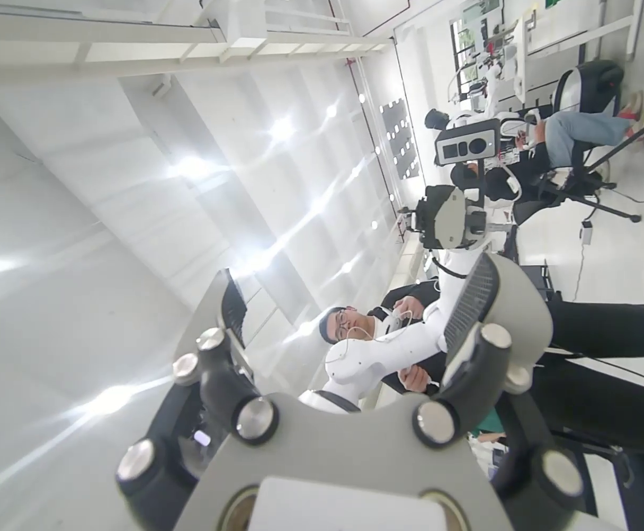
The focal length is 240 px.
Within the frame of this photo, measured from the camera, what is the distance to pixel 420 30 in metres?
4.894

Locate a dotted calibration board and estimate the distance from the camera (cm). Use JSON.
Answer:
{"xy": [398, 137], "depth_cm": 618.9}

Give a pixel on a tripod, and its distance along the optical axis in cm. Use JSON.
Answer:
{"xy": [604, 208], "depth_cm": 150.4}

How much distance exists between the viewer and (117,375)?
11.389 ft

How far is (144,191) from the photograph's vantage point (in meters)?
3.316

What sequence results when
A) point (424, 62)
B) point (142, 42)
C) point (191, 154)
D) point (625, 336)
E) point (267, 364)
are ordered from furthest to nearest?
point (424, 62), point (267, 364), point (191, 154), point (142, 42), point (625, 336)

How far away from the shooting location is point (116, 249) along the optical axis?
339.2 centimetres

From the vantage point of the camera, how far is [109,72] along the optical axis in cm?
274.2

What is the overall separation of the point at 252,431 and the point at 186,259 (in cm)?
412.1

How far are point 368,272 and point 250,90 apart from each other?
448.6 cm

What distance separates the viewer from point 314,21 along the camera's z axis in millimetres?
4868

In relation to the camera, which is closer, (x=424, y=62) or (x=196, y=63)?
(x=196, y=63)

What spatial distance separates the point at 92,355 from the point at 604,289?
5.747 m

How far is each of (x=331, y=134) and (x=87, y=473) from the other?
630.1 cm

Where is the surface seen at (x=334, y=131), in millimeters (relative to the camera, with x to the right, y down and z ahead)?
(309, -3041, 5154)

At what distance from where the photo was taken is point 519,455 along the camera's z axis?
0.198ft

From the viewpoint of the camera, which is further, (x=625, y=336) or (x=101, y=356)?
(x=101, y=356)

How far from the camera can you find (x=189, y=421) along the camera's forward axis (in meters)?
0.079

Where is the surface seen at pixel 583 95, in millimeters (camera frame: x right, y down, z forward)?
(2083, -1351, 1573)
